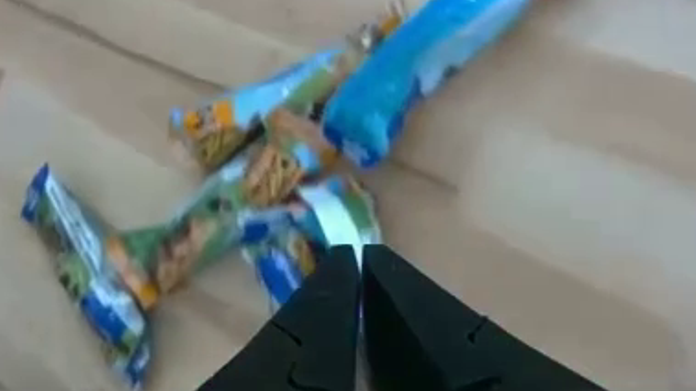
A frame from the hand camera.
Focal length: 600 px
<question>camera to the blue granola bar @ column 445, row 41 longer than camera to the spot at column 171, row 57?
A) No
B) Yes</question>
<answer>A</answer>
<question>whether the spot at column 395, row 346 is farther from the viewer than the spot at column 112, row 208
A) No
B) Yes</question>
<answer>A</answer>
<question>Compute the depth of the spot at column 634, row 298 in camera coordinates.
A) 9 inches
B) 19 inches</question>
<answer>A</answer>
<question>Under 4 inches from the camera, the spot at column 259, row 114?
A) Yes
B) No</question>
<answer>B</answer>
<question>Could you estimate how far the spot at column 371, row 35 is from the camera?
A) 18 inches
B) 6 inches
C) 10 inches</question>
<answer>C</answer>
